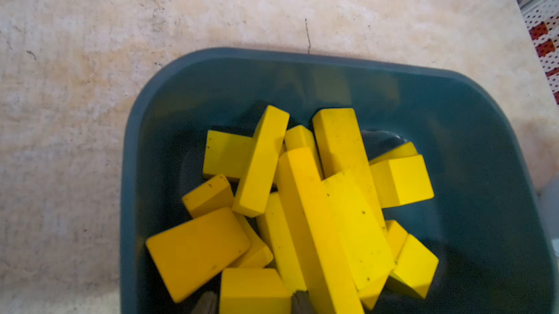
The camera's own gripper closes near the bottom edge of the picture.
Prompt: Looking at the gripper, is the yellow building blocks at (327, 222) off to its left or its right?
Response: right

Prompt: To line the tool tip up with the yellow building blocks at (327, 222), do you move up or down in the image?
Response: up

Prompt: How far left/right, up/down and in/out from the fingertips is the teal bin at (497, 188)?
Response: 17.9 cm to the right, 0.9 cm up and 7.8 cm forward

Prompt: gripper pushed 1.1 cm where it points... still short of the yellow building blocks at (327, 222)?
Response: yes

